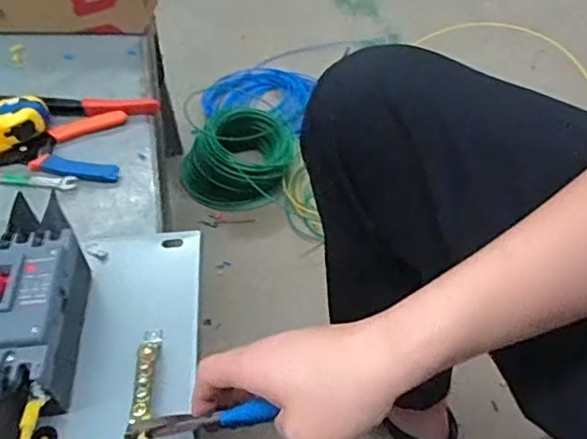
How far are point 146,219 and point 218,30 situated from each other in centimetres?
123.1

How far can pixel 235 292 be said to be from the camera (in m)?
1.023

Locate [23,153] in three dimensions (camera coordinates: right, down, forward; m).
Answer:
(-0.289, -0.070, 0.641)

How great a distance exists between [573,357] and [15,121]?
22.64 inches

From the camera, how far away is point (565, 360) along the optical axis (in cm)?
43.7

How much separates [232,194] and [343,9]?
2.763ft

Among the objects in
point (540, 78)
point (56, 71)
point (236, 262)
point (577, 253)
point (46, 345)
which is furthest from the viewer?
point (540, 78)

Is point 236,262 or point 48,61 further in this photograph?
point 236,262

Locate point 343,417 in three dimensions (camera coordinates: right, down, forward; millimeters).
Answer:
(29, 114, 331)

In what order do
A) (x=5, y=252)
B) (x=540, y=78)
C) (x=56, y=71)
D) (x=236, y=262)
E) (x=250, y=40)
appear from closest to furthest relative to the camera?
(x=5, y=252) → (x=56, y=71) → (x=236, y=262) → (x=540, y=78) → (x=250, y=40)

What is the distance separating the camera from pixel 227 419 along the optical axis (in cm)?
37.0

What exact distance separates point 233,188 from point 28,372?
781 mm

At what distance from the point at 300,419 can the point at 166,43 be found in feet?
4.812

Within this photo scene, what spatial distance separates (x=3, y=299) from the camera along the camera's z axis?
0.404 metres

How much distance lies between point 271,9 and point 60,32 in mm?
1007

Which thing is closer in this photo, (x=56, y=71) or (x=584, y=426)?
(x=584, y=426)

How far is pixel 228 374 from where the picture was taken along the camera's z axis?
36.6 cm

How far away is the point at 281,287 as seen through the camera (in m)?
1.014

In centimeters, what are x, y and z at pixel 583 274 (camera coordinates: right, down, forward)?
(16.5, 3.1, 32.8)

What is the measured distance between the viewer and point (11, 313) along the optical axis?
1.313 ft

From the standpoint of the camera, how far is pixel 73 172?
61.1cm

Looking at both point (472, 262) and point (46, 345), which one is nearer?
point (472, 262)

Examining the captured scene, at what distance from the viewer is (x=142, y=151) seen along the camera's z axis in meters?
0.635
